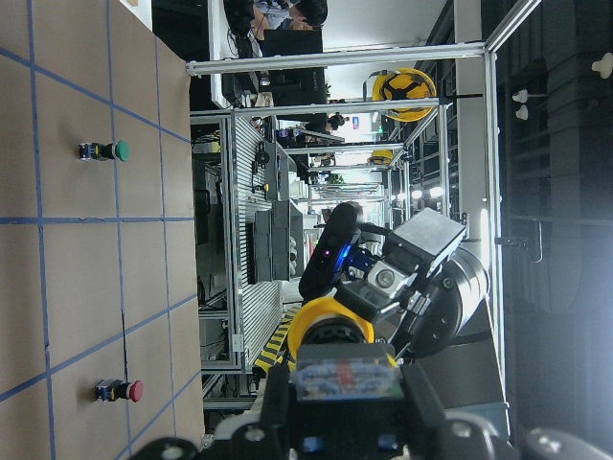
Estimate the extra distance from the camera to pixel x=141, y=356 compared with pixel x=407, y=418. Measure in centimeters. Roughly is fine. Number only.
88

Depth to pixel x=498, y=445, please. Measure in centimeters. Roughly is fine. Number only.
11

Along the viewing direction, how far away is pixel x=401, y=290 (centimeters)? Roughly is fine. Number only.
24

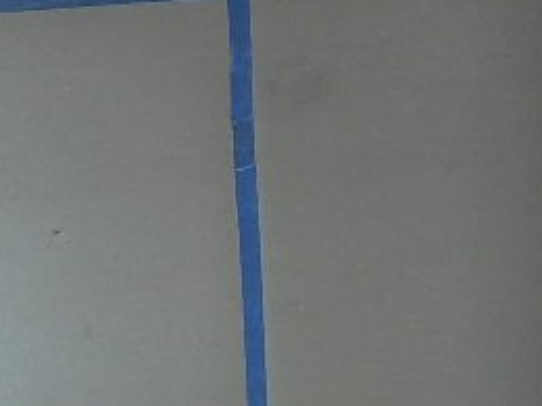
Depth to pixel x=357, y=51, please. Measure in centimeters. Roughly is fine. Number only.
47

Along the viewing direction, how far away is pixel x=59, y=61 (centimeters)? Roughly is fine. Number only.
46

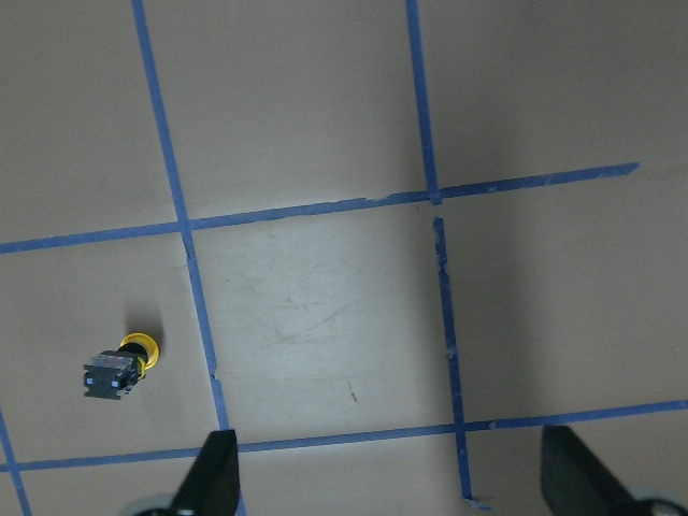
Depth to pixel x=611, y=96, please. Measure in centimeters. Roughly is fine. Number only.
44

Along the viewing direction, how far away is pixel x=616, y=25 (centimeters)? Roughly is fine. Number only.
43

